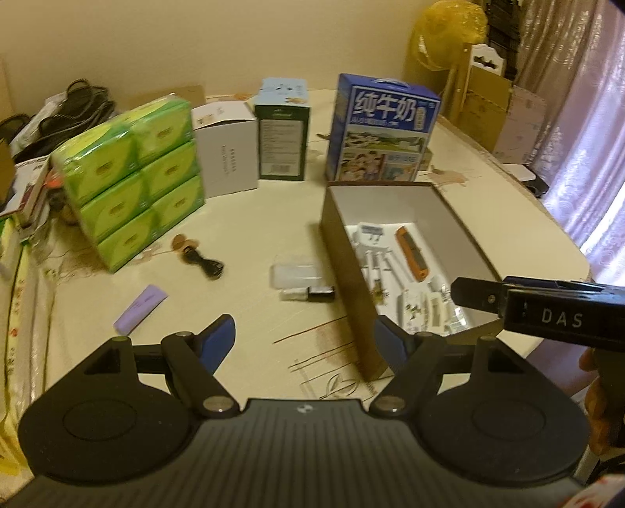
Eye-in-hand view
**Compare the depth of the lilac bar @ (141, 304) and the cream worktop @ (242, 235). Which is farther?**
cream worktop

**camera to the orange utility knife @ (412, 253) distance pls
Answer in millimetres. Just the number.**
571

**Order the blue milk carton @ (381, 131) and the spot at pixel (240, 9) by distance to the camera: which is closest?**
blue milk carton @ (381, 131)

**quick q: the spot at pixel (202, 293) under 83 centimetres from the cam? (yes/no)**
yes

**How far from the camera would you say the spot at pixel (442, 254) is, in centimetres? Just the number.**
57.8

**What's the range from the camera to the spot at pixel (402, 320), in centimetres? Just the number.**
45.4

